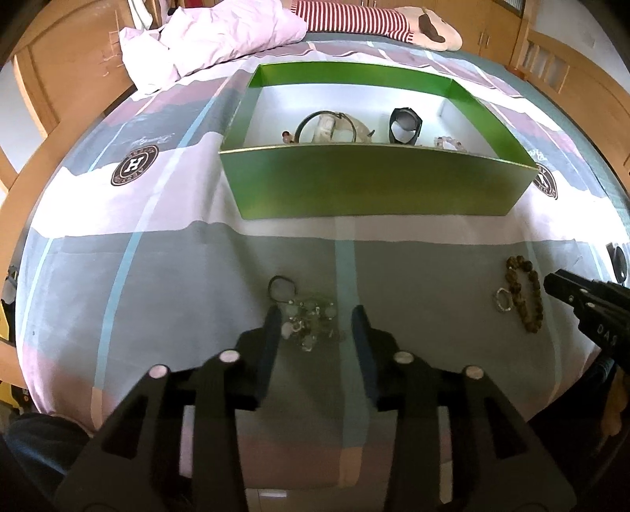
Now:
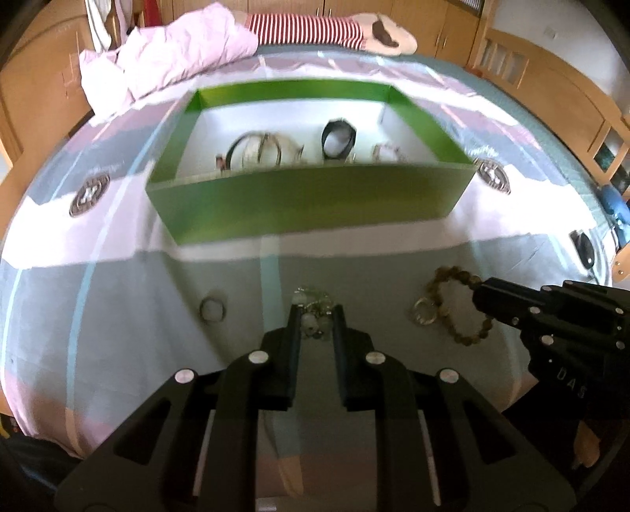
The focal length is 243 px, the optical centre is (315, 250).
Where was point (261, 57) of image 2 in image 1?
[310, 43]
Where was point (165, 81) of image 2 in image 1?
[213, 59]
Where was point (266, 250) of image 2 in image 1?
[341, 230]
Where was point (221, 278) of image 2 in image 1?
[291, 256]
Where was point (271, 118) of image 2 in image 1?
[334, 100]
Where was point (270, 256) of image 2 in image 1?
[345, 236]
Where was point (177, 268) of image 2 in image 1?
[242, 242]
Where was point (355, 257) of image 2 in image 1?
[427, 245]
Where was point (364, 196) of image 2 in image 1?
[441, 185]
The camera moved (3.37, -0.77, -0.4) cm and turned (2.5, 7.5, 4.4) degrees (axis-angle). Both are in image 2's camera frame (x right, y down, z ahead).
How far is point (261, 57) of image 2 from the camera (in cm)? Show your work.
Match in image 1: (310, 43)
Lens distortion: too large to triangulate
Estimated depth: about 56.7 cm
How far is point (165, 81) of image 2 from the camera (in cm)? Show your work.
Match in image 1: (213, 59)
Lens distortion: too large to triangulate
Estimated depth: about 41.2 cm
